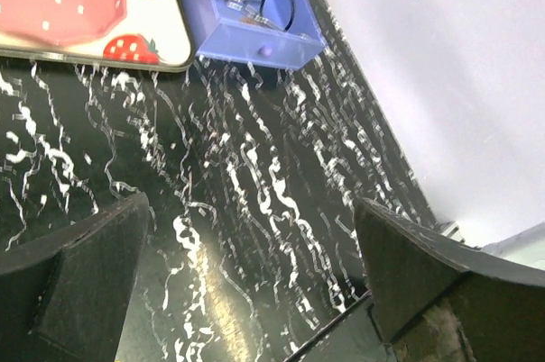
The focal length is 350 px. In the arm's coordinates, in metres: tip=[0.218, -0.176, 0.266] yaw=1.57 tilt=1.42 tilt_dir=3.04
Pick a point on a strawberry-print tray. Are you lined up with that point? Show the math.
Strawberry-print tray: at (151, 37)
Going straight down, the gripper lands at: (99, 287)
Error right in the image ~ -0.007 m (measured in the arm's xy plane; from this camera angle, the point appears right of the landing spot)
Error up in the image ~ 0.322 m
Image right, in the arm's axes = (cos(yaw), sin(yaw)) = (cos(1.57), sin(1.57)) = (0.001, 1.000)
Image up, in the arm's axes = (-sin(yaw), cos(yaw)) = (-1.000, 0.001)
Move = error right * image right + error up * image up = -0.007 * (0.001, 1.000) + 0.322 * (-1.000, 0.001) = (-0.322, -0.007) m
Goal = tip + move = (0.218, -0.176) + (-0.322, -0.007) = (-0.104, -0.183) m
Distance to move = sqrt((-0.322)**2 + (-0.007)**2) = 0.322 m
Lined up (within 0.02 m)? 0.322 >= 0.02, so no
